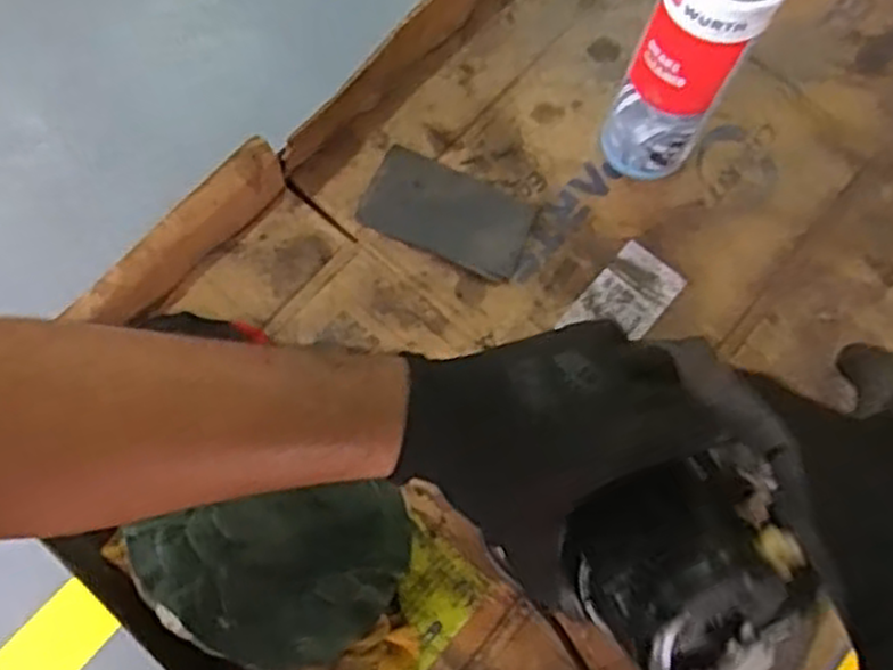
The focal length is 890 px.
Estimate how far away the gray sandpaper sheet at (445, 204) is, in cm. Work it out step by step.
Endpoints: (370, 180), (523, 246)
Physical span ≈ 12.1 cm
Span in the image = √((523 − 370)² + (246 − 180)²) = 167 px
Distance from the camera = focal length × physical span / span in the image = 890 × 12.1 / 167 = 64.5 cm
